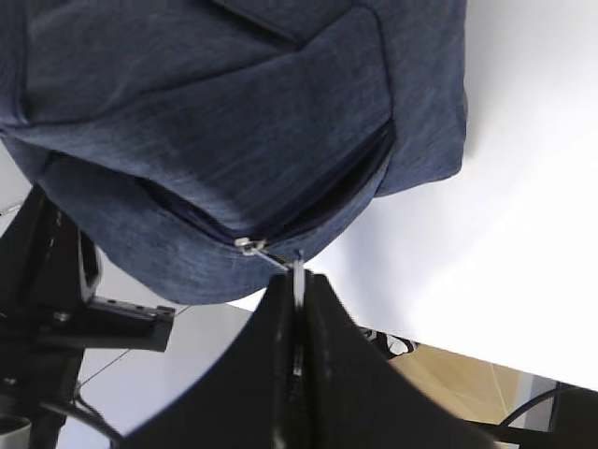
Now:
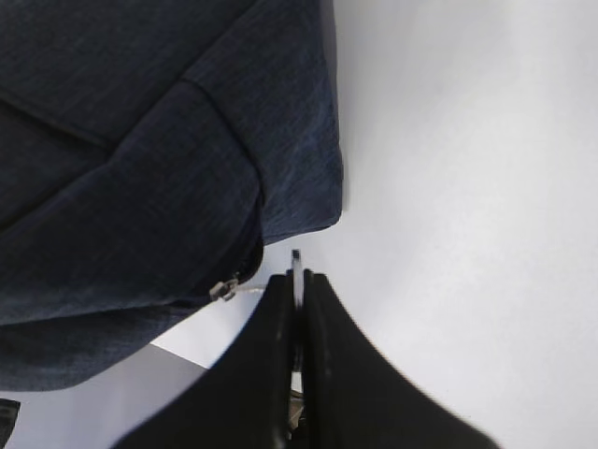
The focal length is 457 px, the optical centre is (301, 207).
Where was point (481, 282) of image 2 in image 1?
out of view
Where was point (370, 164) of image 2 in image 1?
[487, 86]
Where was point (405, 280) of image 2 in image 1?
[522, 205]
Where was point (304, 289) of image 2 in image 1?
on the gripper
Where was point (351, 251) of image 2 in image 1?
[464, 183]
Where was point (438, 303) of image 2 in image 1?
[559, 225]
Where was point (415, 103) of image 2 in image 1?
[537, 13]
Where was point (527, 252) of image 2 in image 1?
out of view
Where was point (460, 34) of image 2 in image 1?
out of view
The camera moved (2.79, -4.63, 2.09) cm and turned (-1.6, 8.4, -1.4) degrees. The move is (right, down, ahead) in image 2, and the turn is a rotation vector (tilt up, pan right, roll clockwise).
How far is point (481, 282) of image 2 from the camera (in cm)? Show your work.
Match in image 1: out of view, so can't triangulate
Estimated depth ≈ 22.4 cm
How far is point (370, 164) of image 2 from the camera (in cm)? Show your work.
Match in image 1: (487, 86)
Lens distortion: small
With the camera's turn undone = (487, 86) rotated by (1.6, -8.4, 1.4) degrees = (417, 82)
Parallax in y = 82 - 164 = -82 px
Pixels from centre = 82 - 207 = -125 px
Depth = (focal length × move down - pixels from centre × move ahead) / parallax = (457 × (-4.63) - (-125) × 2.09) / (-82) = (-2115.91 - (-261.25)) / (-82) = -1854.66 / (-82) = 22.6 cm
